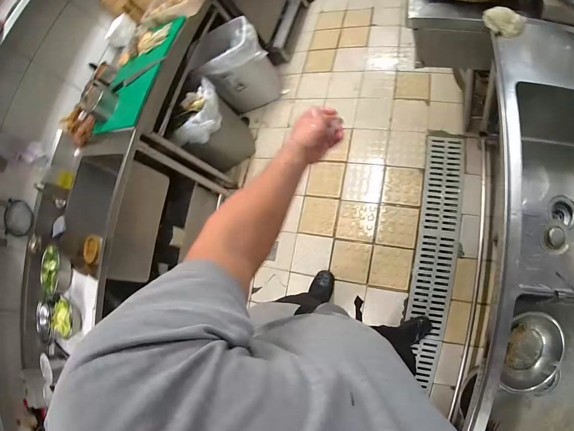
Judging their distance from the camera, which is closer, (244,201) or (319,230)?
(244,201)

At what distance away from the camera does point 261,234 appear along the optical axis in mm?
400

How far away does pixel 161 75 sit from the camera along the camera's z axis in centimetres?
130.1

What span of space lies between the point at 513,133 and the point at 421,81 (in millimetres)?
1373

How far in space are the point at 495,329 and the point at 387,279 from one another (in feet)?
3.350

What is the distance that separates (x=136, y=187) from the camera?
127.3 cm

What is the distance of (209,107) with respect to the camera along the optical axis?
1530 mm

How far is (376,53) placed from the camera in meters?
1.932

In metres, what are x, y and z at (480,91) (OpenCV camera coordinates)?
(0.932, -0.621, 1.251)

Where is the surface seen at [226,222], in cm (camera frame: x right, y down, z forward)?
(-7.5, 0.8, 39.0)

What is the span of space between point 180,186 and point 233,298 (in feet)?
4.773

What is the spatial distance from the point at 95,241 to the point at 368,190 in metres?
1.541

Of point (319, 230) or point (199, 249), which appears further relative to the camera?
point (319, 230)

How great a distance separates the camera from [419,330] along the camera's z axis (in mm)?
1368

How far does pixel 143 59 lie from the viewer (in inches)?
52.87

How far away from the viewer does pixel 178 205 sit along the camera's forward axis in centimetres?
166.7

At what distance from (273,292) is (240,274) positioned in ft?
4.669

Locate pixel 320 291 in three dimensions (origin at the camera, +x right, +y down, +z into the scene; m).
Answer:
(0.174, 0.405, 1.641)

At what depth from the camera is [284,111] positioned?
211.1cm

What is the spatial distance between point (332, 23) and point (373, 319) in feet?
7.291
